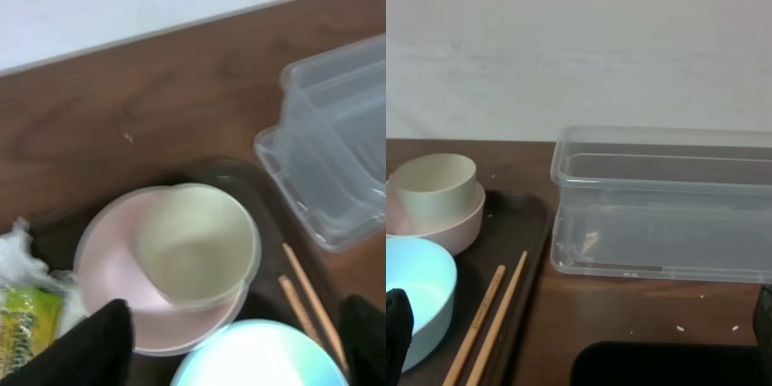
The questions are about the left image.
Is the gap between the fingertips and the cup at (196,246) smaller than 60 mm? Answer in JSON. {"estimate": false}
